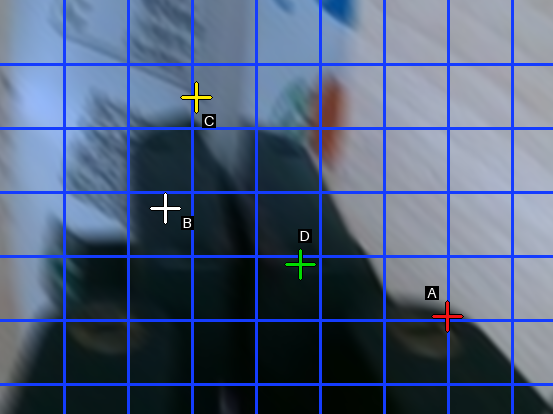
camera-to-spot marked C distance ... 0.110 m
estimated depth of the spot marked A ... 0.079 m
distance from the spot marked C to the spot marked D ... 0.038 m
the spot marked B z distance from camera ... 0.086 m
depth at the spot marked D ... 0.079 m
